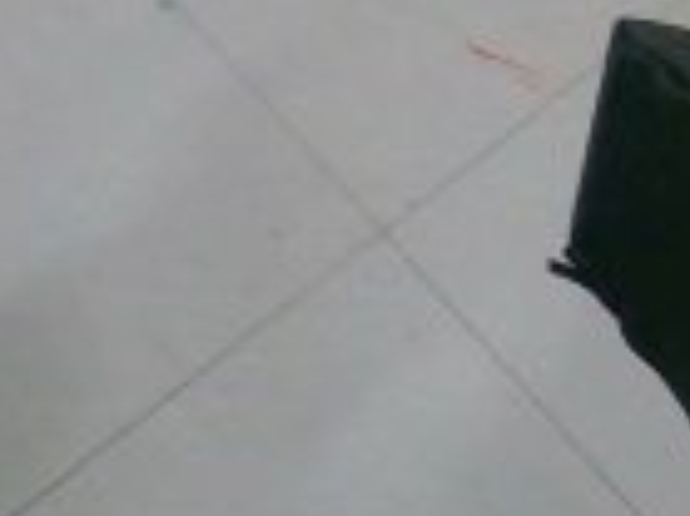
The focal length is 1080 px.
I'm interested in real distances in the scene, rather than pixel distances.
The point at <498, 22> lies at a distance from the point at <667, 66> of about 9.6 centimetres.
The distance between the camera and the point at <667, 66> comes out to 9.9 centimetres.
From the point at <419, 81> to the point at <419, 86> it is 0.1 centimetres.
